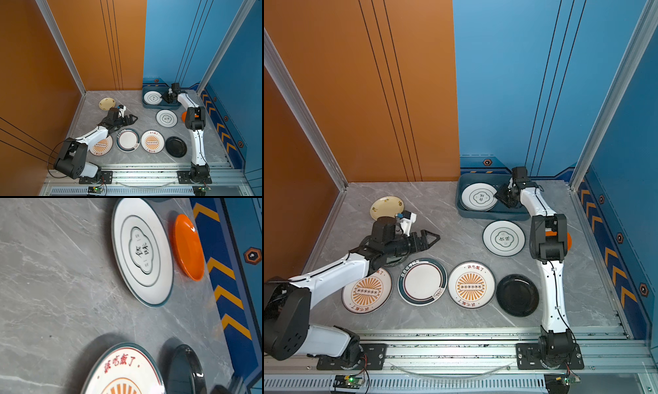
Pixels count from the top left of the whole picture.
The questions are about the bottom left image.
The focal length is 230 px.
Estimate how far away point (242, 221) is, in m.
0.649
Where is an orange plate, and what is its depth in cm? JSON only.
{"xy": [187, 248], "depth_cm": 55.3}
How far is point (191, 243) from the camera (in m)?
0.565
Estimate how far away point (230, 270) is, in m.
0.679
